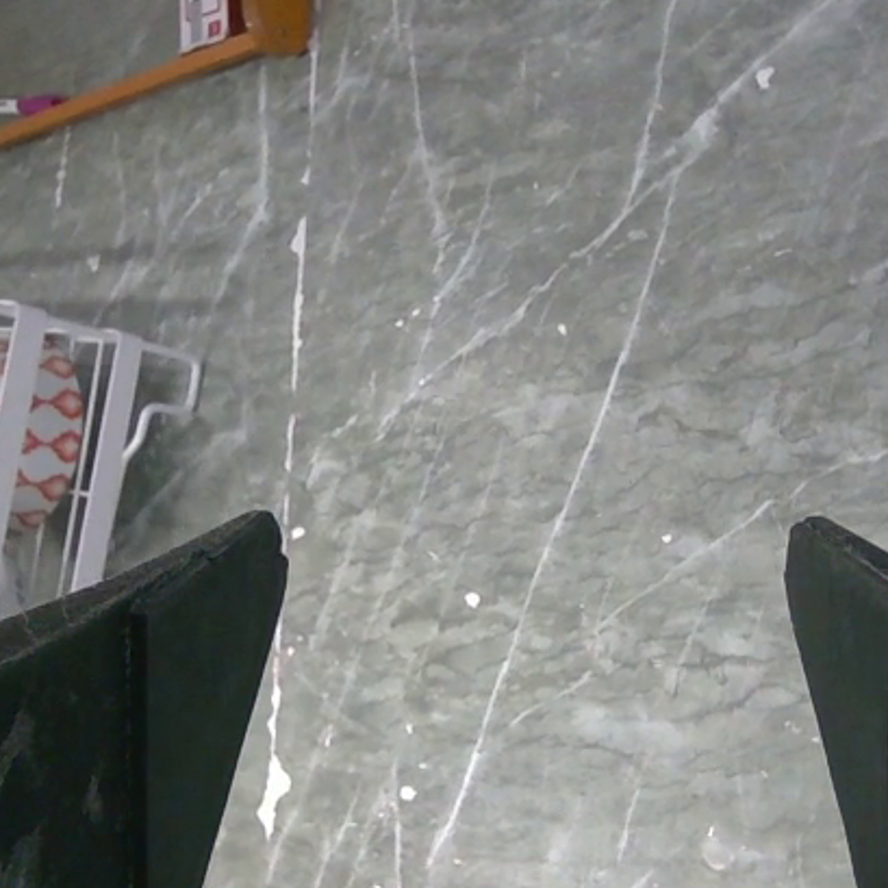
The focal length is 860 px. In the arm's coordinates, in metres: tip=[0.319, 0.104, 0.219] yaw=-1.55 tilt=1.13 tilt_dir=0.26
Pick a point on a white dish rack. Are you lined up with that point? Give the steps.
White dish rack: pixel (59, 559)
Where the gripper would land if lowered vertically: (798, 562)
Error right in the image: about -0.406 m
Error up in the image: about 0.005 m
Image right, in the arm's axes = (cos(yaw), sin(yaw)) = (cos(-1.55), sin(-1.55)) = (0.021, -1.000)
Image up, in the arm's axes = (-sin(yaw), cos(yaw)) = (1.000, 0.021)
Move = error right * image right + error up * image up = -0.406 * (0.021, -1.000) + 0.005 * (1.000, 0.021) = (-0.004, 0.406) m
Target = tip + move = (0.319, 0.104) + (-0.004, 0.406) = (0.315, 0.510) m
Length of the move = sqrt((-0.004)^2 + 0.406^2) = 0.406 m
Lined up (within 0.02 m)? 0.406 >= 0.02, so no
